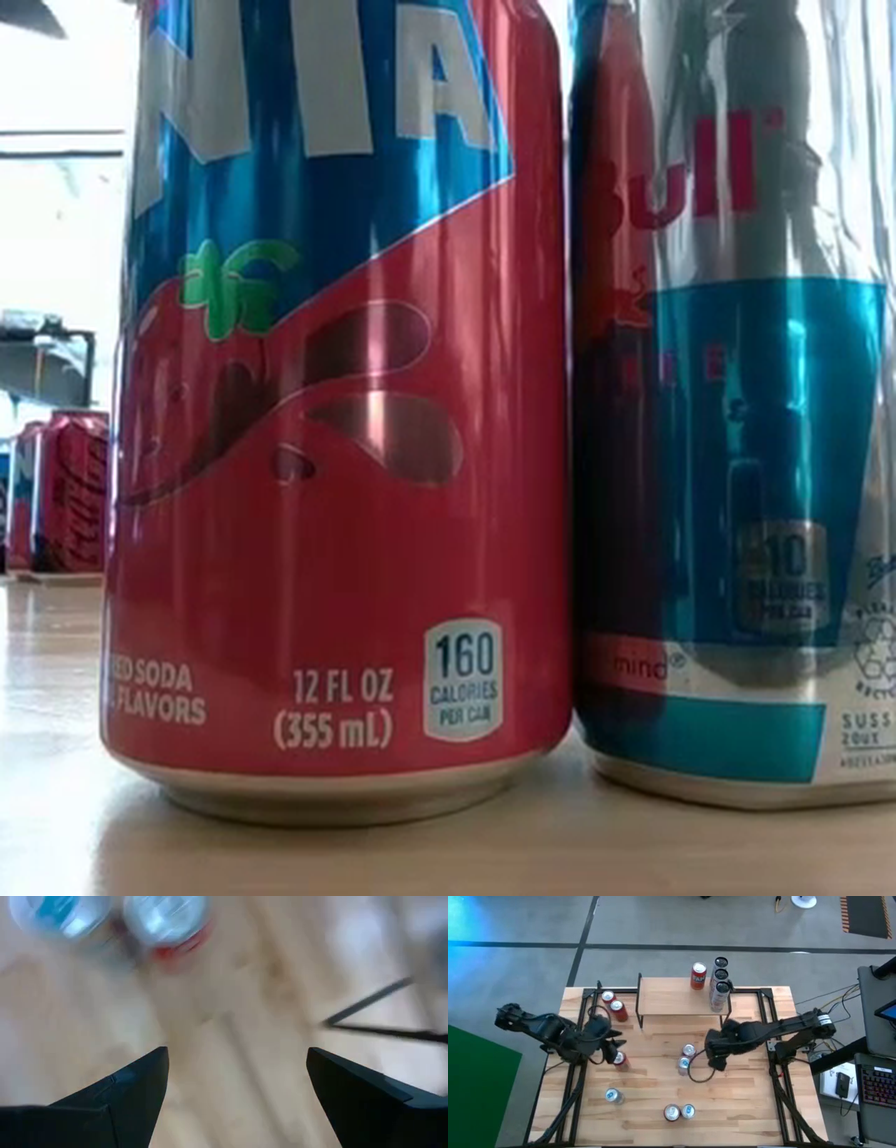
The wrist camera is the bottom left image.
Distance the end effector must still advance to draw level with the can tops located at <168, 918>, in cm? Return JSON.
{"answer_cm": 7.5}

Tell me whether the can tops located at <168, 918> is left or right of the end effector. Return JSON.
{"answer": "left"}

